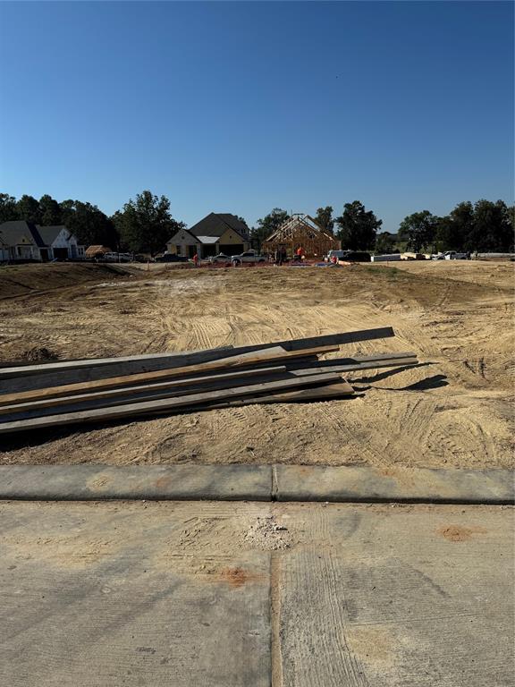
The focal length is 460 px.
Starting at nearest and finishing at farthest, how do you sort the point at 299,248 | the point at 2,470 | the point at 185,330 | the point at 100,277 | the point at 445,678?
the point at 445,678 < the point at 2,470 < the point at 185,330 < the point at 100,277 < the point at 299,248

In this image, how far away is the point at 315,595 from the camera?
282 centimetres

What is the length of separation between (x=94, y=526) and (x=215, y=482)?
1.07 meters

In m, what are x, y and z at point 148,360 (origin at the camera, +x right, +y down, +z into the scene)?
(-1.47, 0.22, 6.16)

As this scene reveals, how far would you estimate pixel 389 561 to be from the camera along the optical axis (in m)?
3.11

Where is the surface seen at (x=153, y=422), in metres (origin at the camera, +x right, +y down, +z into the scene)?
(-1.27, 0.97, 5.57)

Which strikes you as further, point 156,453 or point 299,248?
point 299,248

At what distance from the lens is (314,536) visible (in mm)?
3406

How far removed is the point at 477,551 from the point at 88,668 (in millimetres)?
2583

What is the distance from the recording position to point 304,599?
2785 mm

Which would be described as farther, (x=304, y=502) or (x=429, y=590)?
(x=304, y=502)

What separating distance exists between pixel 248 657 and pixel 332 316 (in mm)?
11648

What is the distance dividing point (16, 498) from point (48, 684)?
7.16ft

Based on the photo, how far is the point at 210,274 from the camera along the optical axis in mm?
30734

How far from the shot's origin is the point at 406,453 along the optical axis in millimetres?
4715

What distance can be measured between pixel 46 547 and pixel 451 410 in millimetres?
4694

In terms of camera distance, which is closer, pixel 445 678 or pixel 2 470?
pixel 445 678

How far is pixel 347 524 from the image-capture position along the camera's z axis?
11.7 feet

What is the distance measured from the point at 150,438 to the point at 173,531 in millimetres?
1795

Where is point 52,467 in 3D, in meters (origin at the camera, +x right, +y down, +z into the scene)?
(-2.07, 1.25, 4.59)

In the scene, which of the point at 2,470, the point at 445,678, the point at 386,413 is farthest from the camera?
the point at 386,413

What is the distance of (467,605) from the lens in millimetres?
2727

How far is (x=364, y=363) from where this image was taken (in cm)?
715
